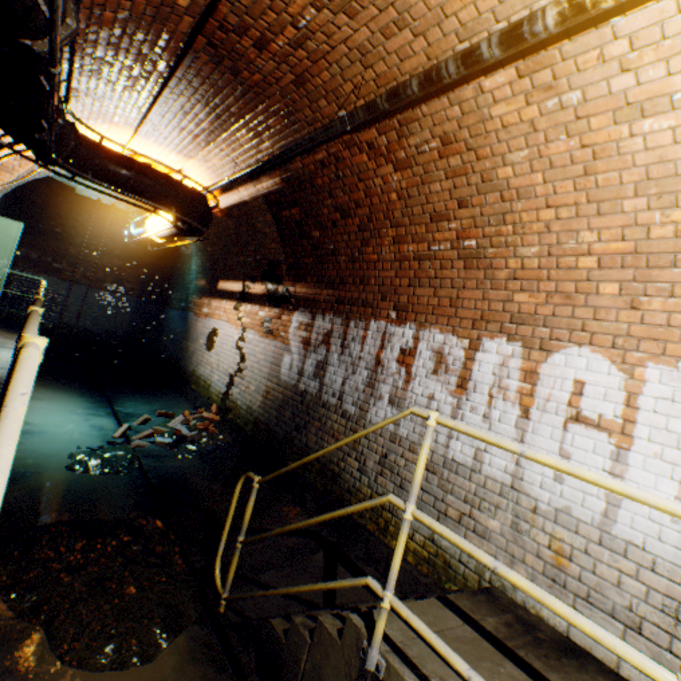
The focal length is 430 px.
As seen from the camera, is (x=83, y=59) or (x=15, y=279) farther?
(x=15, y=279)

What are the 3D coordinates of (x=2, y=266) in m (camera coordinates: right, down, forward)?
(-5.57, -1.25, 7.53)

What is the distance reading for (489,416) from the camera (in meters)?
3.60

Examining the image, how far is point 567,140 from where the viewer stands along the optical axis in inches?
110

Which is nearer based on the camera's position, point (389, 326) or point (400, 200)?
point (400, 200)

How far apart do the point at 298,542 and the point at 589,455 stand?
123 inches

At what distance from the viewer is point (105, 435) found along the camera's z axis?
7708 millimetres

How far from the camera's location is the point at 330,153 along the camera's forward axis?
4.81 meters

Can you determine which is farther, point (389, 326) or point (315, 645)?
point (389, 326)

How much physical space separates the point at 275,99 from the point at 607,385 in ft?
13.8

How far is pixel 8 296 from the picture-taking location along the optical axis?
43.5ft

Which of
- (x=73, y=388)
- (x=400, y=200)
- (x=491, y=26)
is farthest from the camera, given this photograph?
(x=73, y=388)

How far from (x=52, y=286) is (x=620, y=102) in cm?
1541

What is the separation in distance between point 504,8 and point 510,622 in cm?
392

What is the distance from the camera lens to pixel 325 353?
5933mm

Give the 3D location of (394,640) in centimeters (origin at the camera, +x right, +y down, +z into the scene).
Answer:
(30, 162, 237)

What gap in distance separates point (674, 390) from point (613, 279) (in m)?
0.82

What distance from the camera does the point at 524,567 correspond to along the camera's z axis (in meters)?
3.11

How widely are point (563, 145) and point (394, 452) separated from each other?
10.3 ft

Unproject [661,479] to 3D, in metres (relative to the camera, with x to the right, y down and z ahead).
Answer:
(1.98, 0.85, 2.52)

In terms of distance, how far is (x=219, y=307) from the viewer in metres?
9.91

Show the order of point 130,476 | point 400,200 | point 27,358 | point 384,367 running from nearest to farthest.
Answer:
1. point 27,358
2. point 400,200
3. point 384,367
4. point 130,476

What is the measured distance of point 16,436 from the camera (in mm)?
1018
